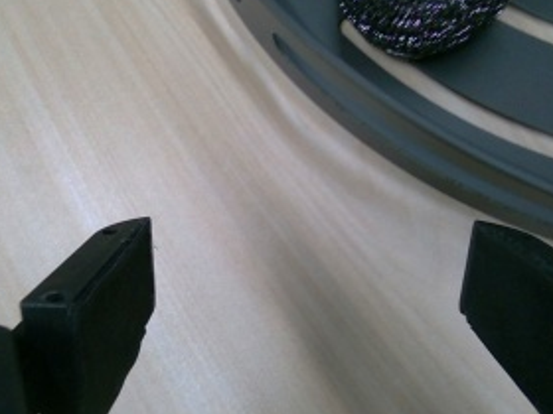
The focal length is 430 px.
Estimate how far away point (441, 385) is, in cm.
14.3
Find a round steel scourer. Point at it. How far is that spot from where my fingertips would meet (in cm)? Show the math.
Where the fingertips would meet: at (299, 235), depth ≈ 11.2 cm
Round steel scourer: at (415, 12), depth ≈ 13.2 cm
Forward = object depth - fingertip depth = 13.2 - 11.2 = 2.0 cm
Right of the fingertips ≈ 3.7 cm
Down from the fingertips ≈ -6.8 cm
Distance = √(forward² + right² + down²) = √(2.0² + 3.7² + (-6.8)²) = 8.0 cm
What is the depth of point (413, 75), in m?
0.159
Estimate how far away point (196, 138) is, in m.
0.166
